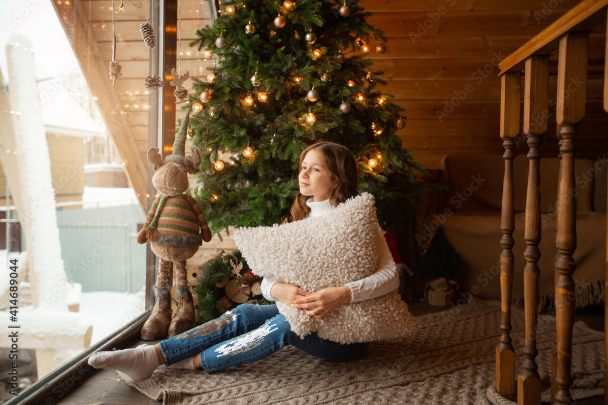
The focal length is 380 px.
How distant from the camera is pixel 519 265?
2.30 m

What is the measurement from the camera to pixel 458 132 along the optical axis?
10.6 ft

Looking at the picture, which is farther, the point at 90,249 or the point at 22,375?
the point at 90,249

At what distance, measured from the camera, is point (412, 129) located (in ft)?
10.5

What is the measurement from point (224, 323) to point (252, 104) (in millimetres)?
1040

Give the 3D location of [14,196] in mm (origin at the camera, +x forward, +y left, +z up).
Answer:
(1028, 775, 16)

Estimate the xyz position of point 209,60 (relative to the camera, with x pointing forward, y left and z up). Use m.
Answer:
(2.60, 0.64, 0.97)

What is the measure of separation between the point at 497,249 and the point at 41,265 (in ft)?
7.50

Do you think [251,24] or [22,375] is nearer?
[22,375]

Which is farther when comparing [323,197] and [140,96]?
[140,96]

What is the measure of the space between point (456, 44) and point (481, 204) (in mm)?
1209

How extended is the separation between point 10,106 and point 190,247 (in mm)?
788

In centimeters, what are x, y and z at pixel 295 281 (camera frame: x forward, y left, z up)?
(122, 3, -25)

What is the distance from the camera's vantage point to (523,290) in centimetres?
229

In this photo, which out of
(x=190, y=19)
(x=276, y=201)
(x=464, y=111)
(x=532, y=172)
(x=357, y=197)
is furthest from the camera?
(x=464, y=111)

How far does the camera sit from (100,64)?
4.84 feet

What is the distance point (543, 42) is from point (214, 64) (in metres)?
2.12

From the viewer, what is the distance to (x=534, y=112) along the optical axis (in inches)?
40.1

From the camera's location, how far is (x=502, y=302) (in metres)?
1.21

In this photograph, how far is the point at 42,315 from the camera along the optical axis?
1.14 meters

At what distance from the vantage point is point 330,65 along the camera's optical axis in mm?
1769

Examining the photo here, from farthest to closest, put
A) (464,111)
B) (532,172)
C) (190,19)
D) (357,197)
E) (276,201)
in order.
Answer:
(464,111) > (190,19) > (276,201) > (357,197) > (532,172)

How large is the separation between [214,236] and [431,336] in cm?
165
